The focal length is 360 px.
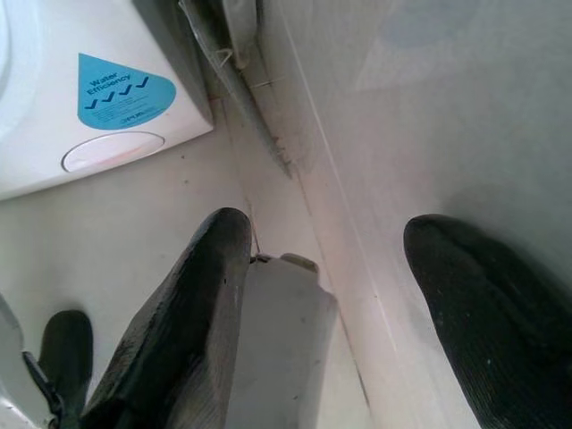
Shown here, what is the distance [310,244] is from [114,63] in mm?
367

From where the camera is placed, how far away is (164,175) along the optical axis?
0.57 m

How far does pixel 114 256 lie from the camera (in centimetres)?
56.9

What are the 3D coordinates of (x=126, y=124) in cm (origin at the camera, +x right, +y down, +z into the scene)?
(-19.3, -10.0, 44.1)

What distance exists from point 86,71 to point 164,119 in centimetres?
15.7

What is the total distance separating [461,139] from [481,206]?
17 millimetres

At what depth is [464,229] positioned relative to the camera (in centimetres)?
7.9

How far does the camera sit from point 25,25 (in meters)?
0.26

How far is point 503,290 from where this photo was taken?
0.209 ft

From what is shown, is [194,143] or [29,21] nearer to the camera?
[29,21]

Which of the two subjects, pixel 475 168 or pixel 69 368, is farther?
pixel 69 368

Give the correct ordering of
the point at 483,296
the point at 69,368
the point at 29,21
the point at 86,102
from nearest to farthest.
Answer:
the point at 483,296
the point at 29,21
the point at 86,102
the point at 69,368

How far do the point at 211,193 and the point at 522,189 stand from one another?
0.53 meters

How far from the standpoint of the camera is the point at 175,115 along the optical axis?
0.47 metres

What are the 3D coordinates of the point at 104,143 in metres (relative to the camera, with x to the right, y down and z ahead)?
(-0.237, -0.083, 0.472)

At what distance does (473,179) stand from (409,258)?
26 millimetres

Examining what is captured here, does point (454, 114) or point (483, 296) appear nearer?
point (483, 296)

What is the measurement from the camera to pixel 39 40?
27.0cm

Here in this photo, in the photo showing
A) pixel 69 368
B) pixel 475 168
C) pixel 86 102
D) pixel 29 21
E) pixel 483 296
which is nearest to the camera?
pixel 483 296

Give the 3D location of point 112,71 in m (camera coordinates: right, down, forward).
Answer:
(-0.158, -0.124, 0.329)

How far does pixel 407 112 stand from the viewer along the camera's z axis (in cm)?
10.3

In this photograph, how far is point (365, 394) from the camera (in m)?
0.56

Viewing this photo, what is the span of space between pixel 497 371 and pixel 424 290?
30 mm
